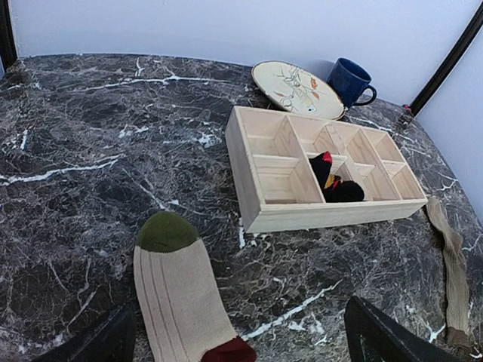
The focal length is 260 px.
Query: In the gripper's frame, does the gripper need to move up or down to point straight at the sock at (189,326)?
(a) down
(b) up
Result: (a)
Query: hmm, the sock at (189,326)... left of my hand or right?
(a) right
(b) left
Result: (b)
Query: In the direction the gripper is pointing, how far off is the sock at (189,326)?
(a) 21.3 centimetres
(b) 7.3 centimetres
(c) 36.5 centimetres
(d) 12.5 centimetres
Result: (b)
